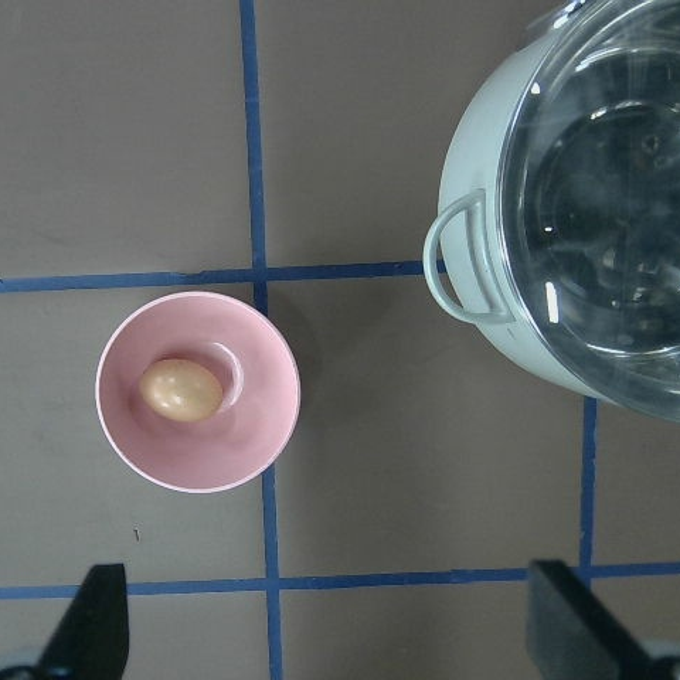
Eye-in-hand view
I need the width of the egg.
The real width of the egg is roughly 5.7 centimeters.

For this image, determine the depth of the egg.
The distance from the camera to the egg is 44.5 centimeters.

